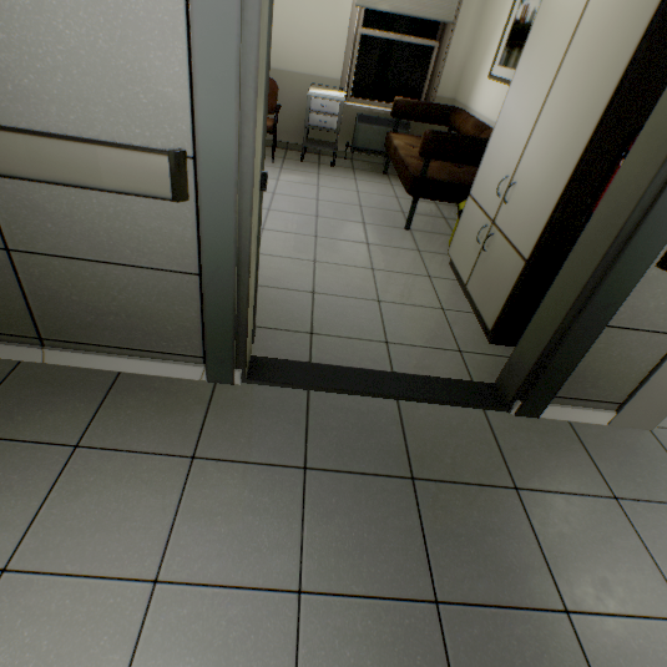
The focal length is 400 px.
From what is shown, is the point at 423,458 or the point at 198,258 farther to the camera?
the point at 423,458

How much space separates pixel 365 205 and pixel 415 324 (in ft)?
7.60

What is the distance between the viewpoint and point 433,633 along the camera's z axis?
138 cm

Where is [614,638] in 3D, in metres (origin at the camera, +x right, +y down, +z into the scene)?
(1.01, 1.10, 1.47)

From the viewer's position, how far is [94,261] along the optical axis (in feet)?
5.54

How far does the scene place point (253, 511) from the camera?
160cm

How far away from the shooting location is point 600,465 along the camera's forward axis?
6.95 feet

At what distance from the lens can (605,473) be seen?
82.1 inches

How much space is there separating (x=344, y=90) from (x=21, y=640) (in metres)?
6.32

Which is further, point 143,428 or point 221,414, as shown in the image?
point 221,414

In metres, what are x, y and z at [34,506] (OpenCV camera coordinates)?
(-1.14, 0.66, 1.46)

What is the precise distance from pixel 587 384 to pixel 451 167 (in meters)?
3.03

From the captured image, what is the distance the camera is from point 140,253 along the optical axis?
1673 mm

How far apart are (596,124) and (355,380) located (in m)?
1.73

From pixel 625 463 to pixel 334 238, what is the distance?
2745mm

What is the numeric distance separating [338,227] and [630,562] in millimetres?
3298

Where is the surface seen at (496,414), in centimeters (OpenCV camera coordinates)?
(91, 46, 229)

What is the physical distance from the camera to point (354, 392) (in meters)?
2.20

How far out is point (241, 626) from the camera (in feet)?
4.24

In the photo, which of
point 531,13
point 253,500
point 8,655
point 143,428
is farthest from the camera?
point 531,13

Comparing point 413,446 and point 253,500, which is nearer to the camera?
point 253,500

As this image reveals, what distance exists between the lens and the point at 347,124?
5911 mm

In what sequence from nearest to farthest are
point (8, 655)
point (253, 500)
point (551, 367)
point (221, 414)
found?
point (8, 655)
point (253, 500)
point (221, 414)
point (551, 367)
